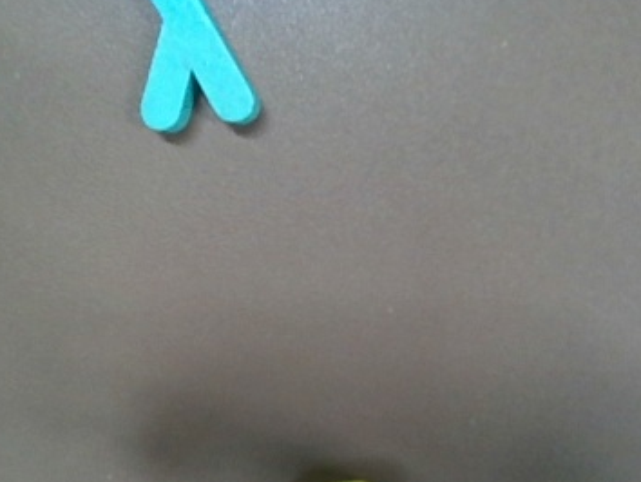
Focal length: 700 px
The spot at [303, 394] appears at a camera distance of 155 millimeters.
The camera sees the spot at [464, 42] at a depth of 148 millimeters.
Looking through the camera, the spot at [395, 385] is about 154 millimeters away.
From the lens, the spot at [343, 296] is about 153 millimeters away.
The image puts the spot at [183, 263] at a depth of 155 millimeters.
